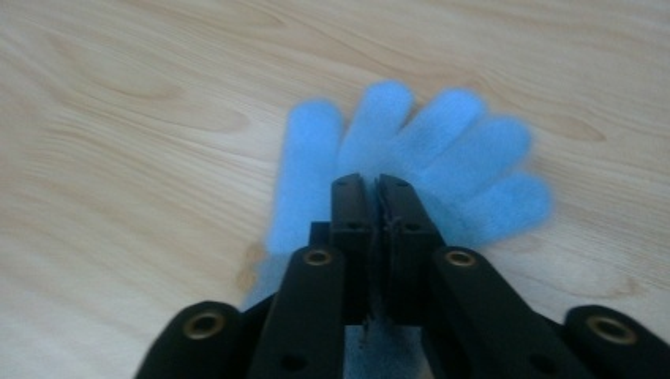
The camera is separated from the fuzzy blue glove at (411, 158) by 13.8 cm.
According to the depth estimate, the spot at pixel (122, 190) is 15.2 cm from the camera.
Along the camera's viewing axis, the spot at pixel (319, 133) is 14.5 cm out.
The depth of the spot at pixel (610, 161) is 13.9 cm.
